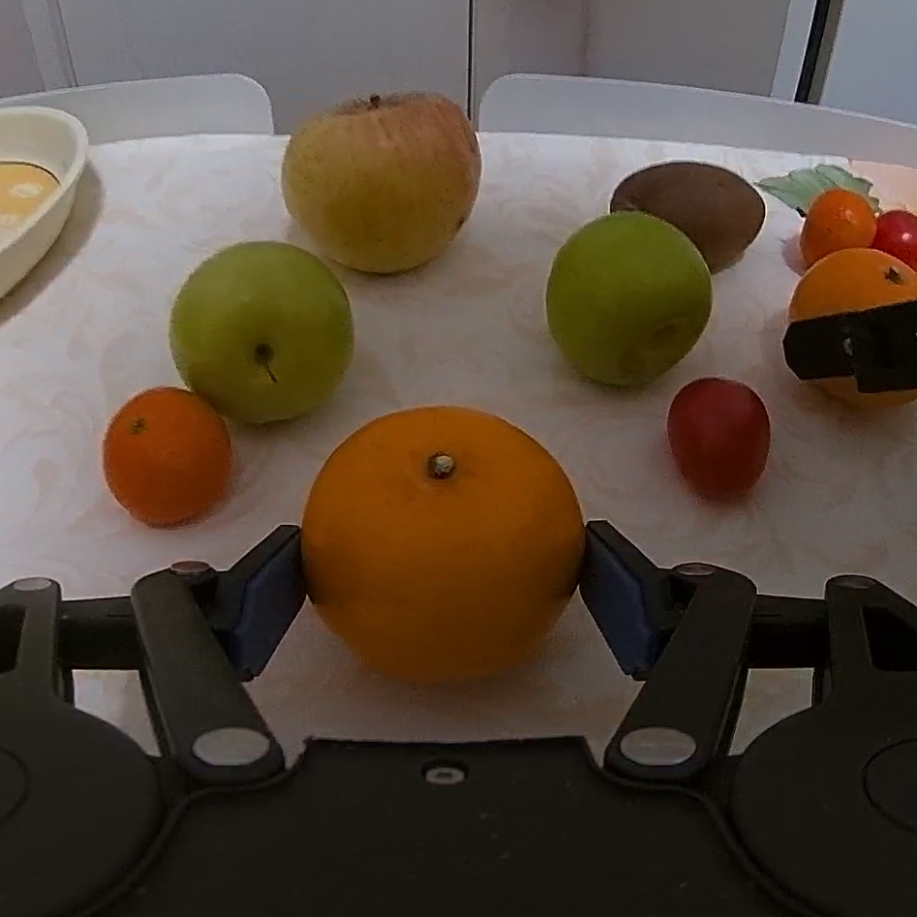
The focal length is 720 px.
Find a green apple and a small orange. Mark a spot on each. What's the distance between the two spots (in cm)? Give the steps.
Green apple: at (263, 318), depth ≈ 19.2 cm
Small orange: at (167, 457), depth ≈ 17.6 cm
Gap in the image plane ≈ 4.3 cm
Depth gap = 19.2 - 17.6 = 1.6 cm
Total distance = √(gap in the image plane² + depth gap²) = √(4.3² + 1.6²) = 4.6 cm
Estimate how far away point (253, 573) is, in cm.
11.6
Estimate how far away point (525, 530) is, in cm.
12.8
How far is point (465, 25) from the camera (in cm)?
112.8
